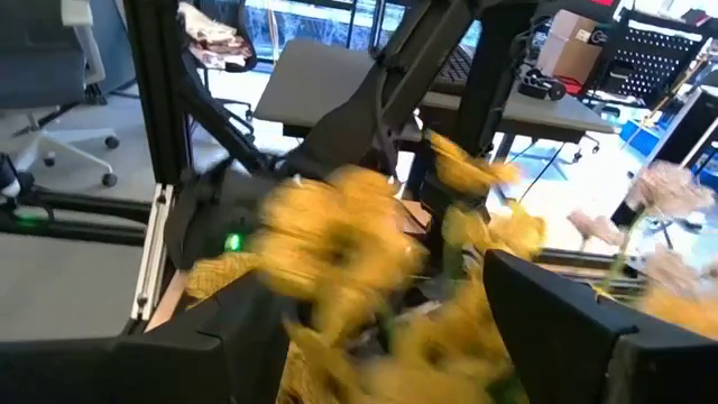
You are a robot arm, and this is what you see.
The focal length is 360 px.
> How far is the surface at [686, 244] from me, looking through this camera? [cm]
231 cm
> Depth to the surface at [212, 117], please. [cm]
39 cm
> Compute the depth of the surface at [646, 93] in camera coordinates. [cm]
190 cm
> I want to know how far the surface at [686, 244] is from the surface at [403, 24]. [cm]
289 cm
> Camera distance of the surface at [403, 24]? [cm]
29 cm
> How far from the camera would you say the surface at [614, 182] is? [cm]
282 cm
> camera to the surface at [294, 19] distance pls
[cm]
282 cm
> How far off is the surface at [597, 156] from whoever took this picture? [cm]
324 cm
